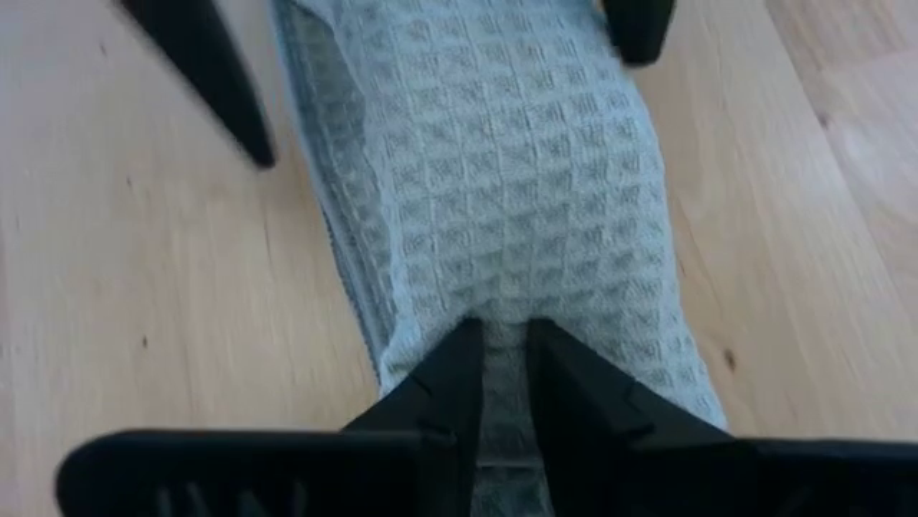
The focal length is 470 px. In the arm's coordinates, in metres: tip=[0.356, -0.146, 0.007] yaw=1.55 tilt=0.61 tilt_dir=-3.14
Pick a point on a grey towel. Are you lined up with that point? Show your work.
Grey towel: pixel (517, 201)
Where the gripper would land, going straight down: (506, 344)
Offset right in the image ≈ 0.002 m
Offset up in the image ≈ 0.028 m
Image right, in the arm's axes = (cos(yaw), sin(yaw)) = (cos(1.55), sin(1.55)) = (0.021, 1.000)
Image up, in the arm's axes = (-sin(yaw), cos(yaw)) = (-1.000, 0.021)
Move = offset right × image right + offset up × image up = 0.002 × (0.021, 1.000) + 0.028 × (-1.000, 0.021) = (-0.028, 0.003) m
Goal = tip + move = (0.356, -0.146) + (-0.028, 0.003) = (0.328, -0.143) m
Distance to move = √((-0.028)² + 0.003²) = 0.028 m
Lined up (within 0.02 m)? 0.028 ≥ 0.02, so no
